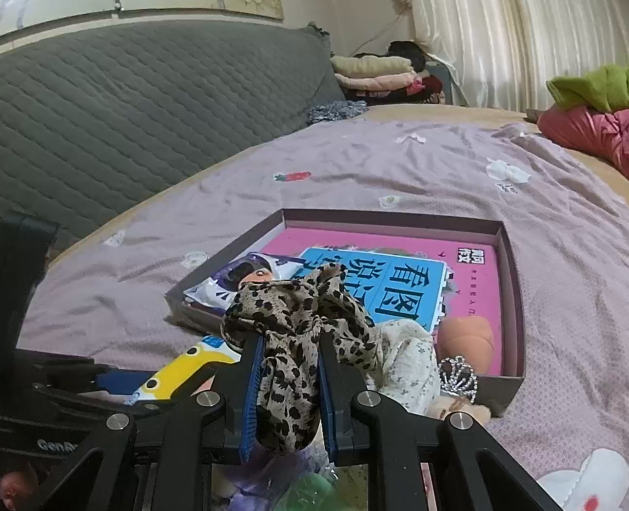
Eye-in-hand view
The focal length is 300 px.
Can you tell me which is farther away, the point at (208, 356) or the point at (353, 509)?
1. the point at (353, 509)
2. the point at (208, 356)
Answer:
2. the point at (208, 356)
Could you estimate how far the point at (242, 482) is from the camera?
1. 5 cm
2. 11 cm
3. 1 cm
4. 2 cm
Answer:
2. 11 cm
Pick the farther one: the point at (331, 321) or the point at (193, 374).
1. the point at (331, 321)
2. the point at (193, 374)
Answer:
2. the point at (193, 374)
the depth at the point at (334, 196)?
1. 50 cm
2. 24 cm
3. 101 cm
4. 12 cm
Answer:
1. 50 cm
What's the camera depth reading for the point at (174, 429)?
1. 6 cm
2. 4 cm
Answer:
1. 6 cm
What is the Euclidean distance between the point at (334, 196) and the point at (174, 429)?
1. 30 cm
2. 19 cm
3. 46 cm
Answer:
3. 46 cm
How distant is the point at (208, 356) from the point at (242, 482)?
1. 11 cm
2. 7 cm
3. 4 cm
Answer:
1. 11 cm
